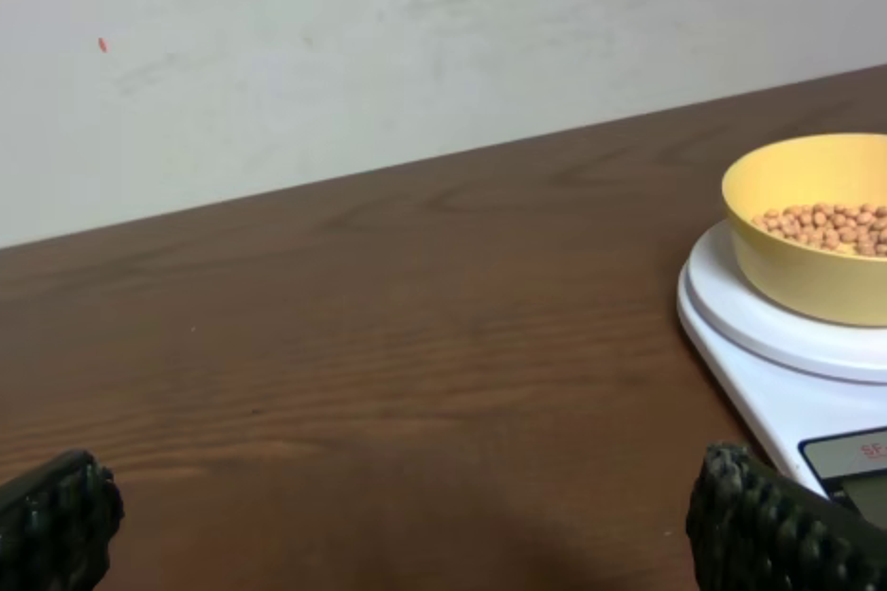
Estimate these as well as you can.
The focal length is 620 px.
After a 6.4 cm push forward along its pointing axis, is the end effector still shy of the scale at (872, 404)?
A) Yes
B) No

A) Yes

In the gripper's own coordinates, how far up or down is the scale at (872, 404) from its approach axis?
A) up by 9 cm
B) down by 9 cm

B) down by 9 cm

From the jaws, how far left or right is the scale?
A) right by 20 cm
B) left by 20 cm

A) right by 20 cm

